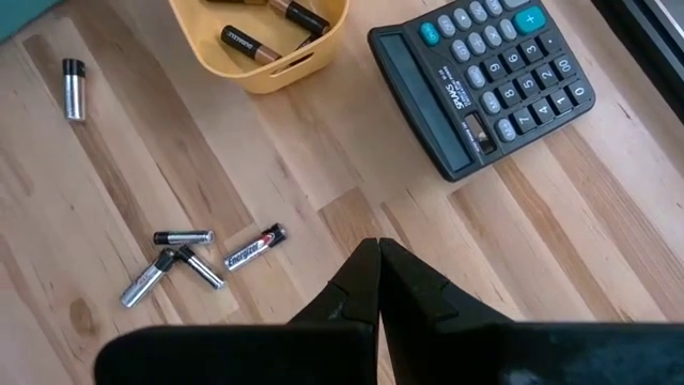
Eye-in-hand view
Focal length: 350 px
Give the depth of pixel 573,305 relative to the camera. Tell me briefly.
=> Looks like 26.0cm.
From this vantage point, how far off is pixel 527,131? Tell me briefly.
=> 24.5cm.
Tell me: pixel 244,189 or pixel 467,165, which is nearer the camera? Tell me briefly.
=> Pixel 467,165 is closer to the camera.
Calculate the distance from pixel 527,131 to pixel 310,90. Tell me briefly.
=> My estimate is 16.5cm.
